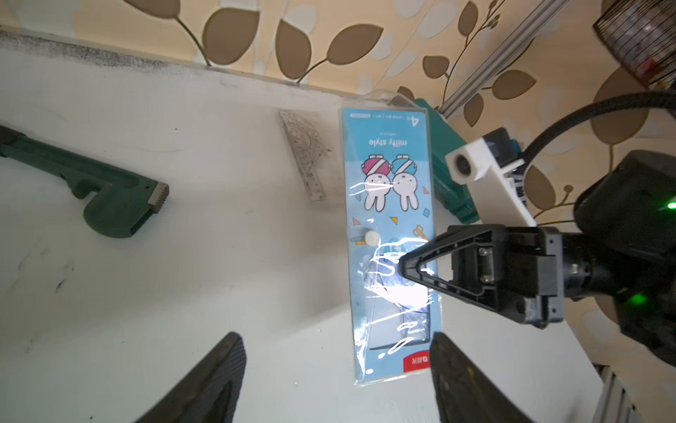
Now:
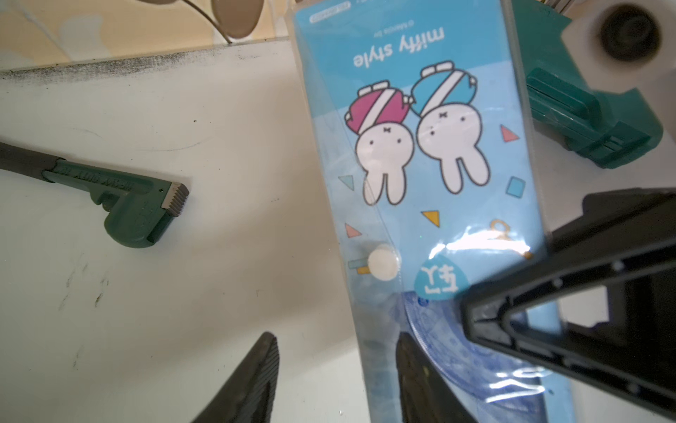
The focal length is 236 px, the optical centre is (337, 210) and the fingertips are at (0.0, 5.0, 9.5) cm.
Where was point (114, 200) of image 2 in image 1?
[93, 188]
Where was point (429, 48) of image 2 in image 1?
[400, 147]
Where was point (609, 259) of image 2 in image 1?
[453, 242]
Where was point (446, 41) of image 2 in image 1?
[407, 146]
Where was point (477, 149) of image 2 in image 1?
[414, 194]
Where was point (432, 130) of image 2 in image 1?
[398, 182]
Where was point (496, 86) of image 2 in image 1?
[423, 170]
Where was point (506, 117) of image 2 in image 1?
[425, 184]
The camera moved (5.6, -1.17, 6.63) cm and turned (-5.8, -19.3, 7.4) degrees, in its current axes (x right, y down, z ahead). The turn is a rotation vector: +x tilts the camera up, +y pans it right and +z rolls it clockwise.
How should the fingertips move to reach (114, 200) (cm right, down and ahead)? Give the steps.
Match in image 1: (93, 188)
Lens distortion: small
With the camera's turn undone = (93, 188) rotated by (5.8, 19.3, -7.4) degrees = (216, 192)
Disparity in x = 216 - 114 = 102 px
Pixels from centre = 216 - 337 = -121 px
Depth = (focal length * move right - pixels from centre * move ahead) / disparity = (236 * 5.6 - (-121) * 6.63) / 102 = (1321.6 - (-802.23)) / 102 = 2123.83 / 102 = 20.8 cm
Right of the camera = (x - centre x) * depth / focal length = (114 - 337) * 20.8 / 236 = -19.7 cm
Down from the camera = (y - centre y) * depth / focal length = (200 - 210) * 20.8 / 236 = -0.9 cm
Offset = (right, down, depth) - fingertips = (-19.7, -0.9, 20.8) - (0.0, 5.0, 9.5) = (-19.7, -5.9, 11.3) cm
Between the fingers? no
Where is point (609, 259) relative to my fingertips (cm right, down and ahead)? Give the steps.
Match in image 1: (453, 242)
Lens distortion: small, but non-square pixels can throw off triangulation
Depth: about 7.8 cm
Right of the camera = (x - centre x) * depth / focal length = (609 - 337) * 7.8 / 236 = 9.0 cm
Down from the camera = (y - centre y) * depth / focal length = (259 - 210) * 7.8 / 236 = 1.6 cm
Offset = (right, down, depth) - fingertips = (9.0, 1.6, 7.8) - (0.0, 5.0, 9.5) = (9.0, -3.4, -1.7) cm
Between the fingers? no
